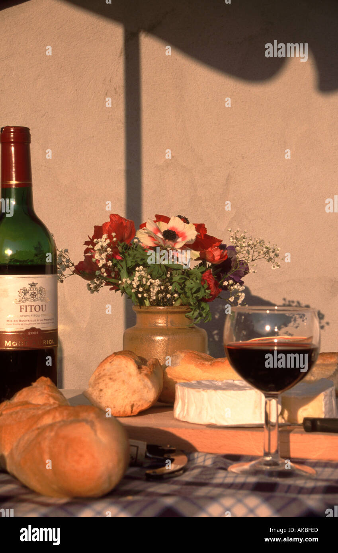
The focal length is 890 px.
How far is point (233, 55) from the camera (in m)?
1.322
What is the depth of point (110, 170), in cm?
134.4
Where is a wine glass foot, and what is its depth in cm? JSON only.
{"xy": [273, 469], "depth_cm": 68.9}
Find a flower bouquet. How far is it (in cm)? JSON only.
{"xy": [169, 263], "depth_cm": 94.7}
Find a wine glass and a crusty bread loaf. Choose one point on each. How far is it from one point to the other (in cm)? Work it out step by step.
Wine glass: pixel (272, 368), depth ≈ 70.3 cm
Crusty bread loaf: pixel (194, 371), depth ≈ 88.9 cm
Difference in the image plane ≈ 6.1 cm
Depth difference = 88.9 - 70.3 = 18.6 cm
Distance = sqrt(difference in the image plane^2 + depth difference^2) = sqrt(6.1^2 + 18.6^2) = 19.6 cm
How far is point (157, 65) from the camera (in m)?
1.340
